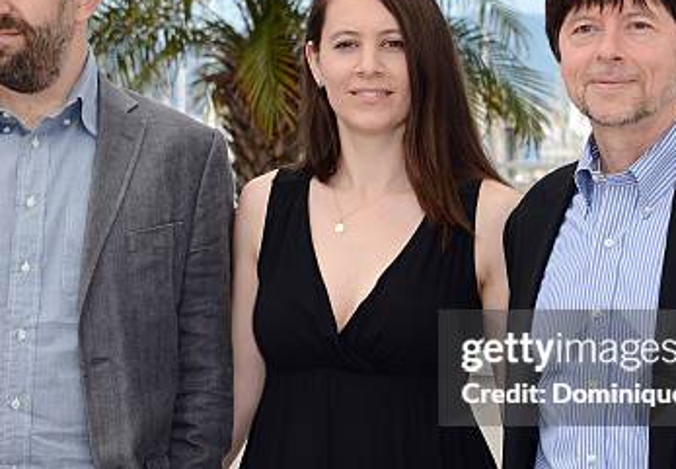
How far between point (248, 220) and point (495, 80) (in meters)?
7.79

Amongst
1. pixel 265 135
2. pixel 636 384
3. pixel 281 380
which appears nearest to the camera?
pixel 636 384

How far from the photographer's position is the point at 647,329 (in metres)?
2.58

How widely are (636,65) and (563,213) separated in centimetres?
35

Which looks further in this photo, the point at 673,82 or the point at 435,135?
the point at 435,135

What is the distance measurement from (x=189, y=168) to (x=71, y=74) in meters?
0.30

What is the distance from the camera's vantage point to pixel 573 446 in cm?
264

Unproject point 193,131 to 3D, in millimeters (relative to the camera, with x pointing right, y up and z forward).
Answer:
(-299, 214, 3117)

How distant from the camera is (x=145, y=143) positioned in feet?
9.96

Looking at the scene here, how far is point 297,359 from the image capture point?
325 cm

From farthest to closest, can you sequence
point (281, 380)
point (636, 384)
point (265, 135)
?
point (265, 135) > point (281, 380) > point (636, 384)

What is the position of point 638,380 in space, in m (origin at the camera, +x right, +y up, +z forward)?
(0.52, -0.25, 2.60)

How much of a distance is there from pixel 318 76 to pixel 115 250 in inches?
29.2

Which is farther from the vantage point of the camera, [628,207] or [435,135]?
[435,135]

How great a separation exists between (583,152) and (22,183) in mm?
1089

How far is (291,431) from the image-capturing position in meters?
3.22

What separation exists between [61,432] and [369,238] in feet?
2.75

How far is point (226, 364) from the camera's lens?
312 centimetres

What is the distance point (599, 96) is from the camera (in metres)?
2.67

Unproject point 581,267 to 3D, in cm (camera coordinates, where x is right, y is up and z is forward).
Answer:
(44, -6, 269)

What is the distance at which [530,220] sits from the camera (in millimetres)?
2926

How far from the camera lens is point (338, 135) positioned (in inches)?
138

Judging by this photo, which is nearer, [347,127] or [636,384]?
[636,384]
